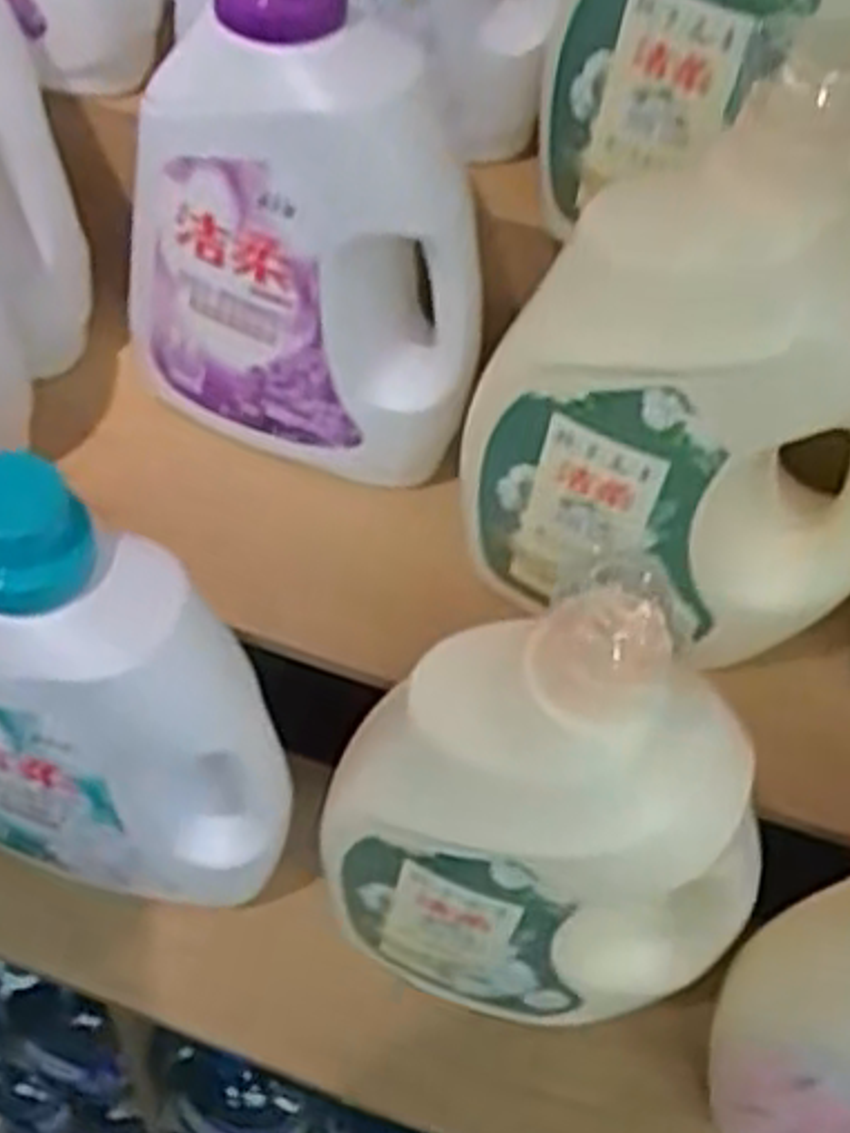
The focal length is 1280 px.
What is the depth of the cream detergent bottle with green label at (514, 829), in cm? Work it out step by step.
Endpoints: (319, 824), (758, 824)
Real size ≈ 22.4 cm
Size in pixels = 758 - 319 = 439 px
Depth = focal length × real size / size in pixels = 1280 × 22.4 / 439 = 65.3 cm
